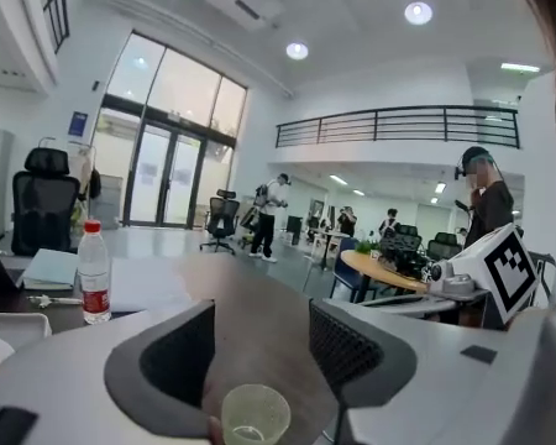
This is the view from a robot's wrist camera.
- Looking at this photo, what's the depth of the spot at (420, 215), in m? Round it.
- 4.8 m
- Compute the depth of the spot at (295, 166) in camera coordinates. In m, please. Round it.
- 5.5 m
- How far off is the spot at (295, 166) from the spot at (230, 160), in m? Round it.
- 2.0 m
